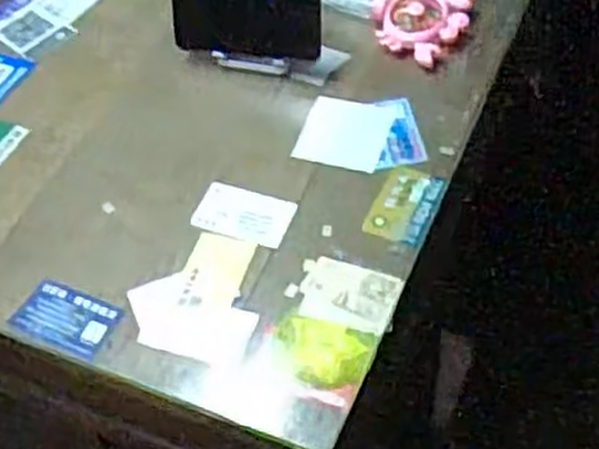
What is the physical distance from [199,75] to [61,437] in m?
0.703

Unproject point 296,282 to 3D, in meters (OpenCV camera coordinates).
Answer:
(-0.002, 0.052, 0.763)

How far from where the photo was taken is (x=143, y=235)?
2.729 ft

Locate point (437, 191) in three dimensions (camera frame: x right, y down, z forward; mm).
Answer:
(130, -31, 813)

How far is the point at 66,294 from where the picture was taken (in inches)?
30.73

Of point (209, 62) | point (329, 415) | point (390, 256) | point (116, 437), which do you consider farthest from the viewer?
point (116, 437)

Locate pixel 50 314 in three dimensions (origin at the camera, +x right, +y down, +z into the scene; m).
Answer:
(-0.220, 0.080, 0.766)

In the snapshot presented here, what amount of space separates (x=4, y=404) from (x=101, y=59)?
25.04 inches

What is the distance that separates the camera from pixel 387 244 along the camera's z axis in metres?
0.777

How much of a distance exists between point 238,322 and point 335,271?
9.6 centimetres

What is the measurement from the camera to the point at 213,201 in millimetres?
830

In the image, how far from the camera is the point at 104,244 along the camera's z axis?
82.4cm

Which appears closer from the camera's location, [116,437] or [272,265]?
[272,265]

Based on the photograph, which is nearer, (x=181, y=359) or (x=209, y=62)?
(x=181, y=359)

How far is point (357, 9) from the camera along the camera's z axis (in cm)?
98.4

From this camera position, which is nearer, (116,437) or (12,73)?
(12,73)

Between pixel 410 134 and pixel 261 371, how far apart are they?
299 mm

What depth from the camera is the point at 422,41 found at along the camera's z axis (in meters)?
0.943

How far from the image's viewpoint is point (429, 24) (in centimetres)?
95.3

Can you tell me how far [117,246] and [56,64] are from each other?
1.037 feet

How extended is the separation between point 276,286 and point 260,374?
86 millimetres

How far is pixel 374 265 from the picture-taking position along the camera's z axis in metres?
0.763

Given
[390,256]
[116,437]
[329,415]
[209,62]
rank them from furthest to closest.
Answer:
[116,437] → [209,62] → [390,256] → [329,415]
